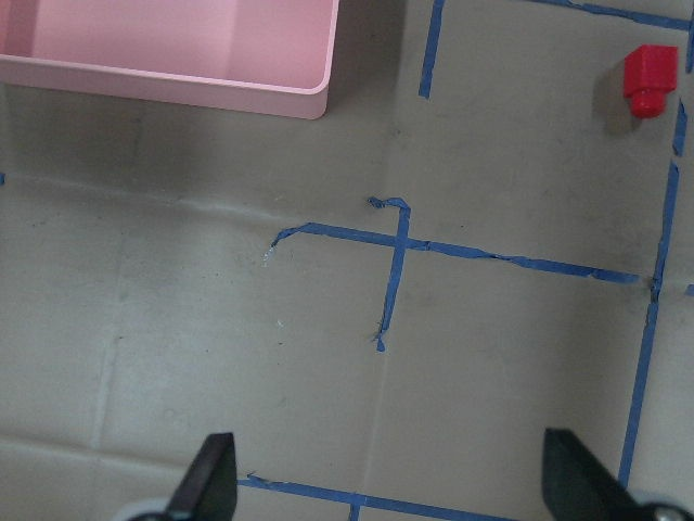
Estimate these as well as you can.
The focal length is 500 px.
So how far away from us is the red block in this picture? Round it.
I'd say 43 cm.
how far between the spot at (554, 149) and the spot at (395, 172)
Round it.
Around 15 cm, point to point.
